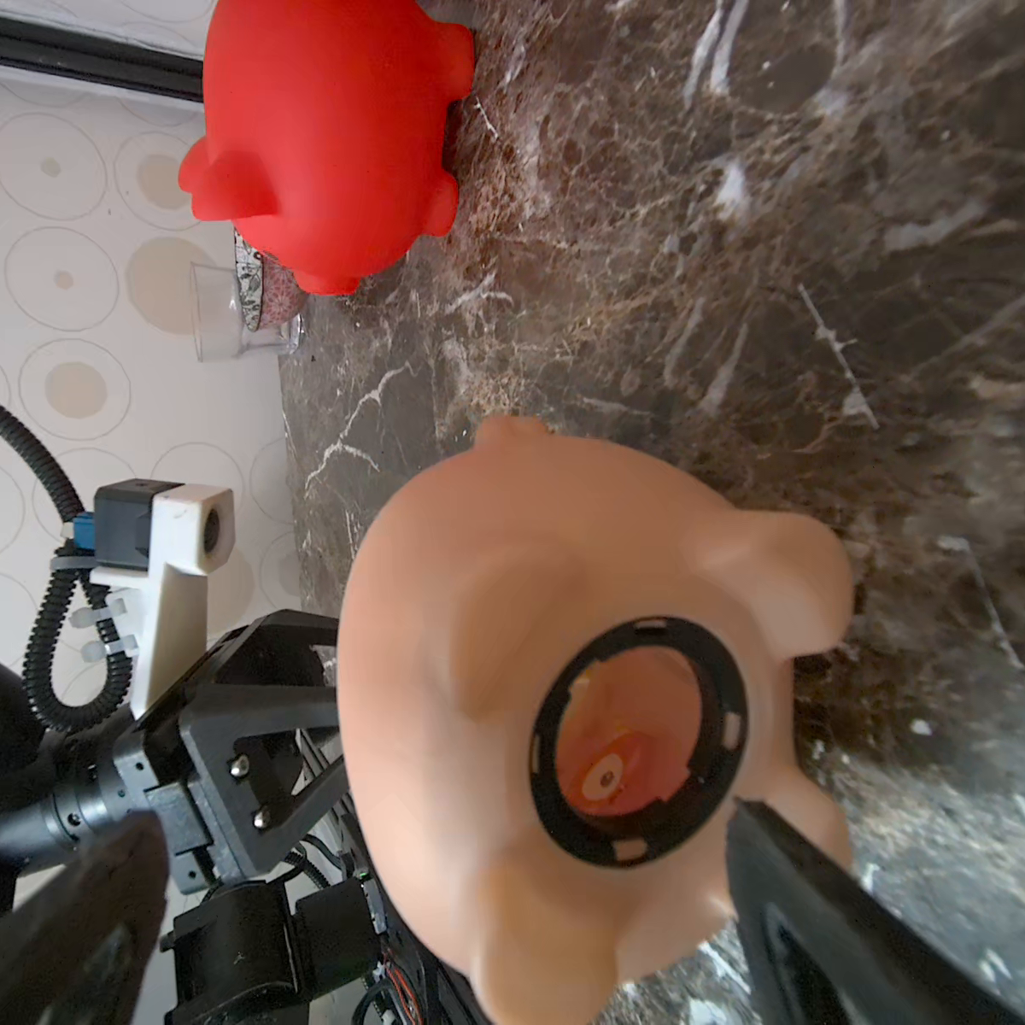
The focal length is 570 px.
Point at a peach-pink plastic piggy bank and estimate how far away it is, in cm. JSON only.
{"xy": [514, 695], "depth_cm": 9.1}
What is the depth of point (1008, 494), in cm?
10.2
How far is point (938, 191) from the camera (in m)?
0.107
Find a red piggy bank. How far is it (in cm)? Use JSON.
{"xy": [332, 79], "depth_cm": 21.5}
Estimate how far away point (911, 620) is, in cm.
11.8
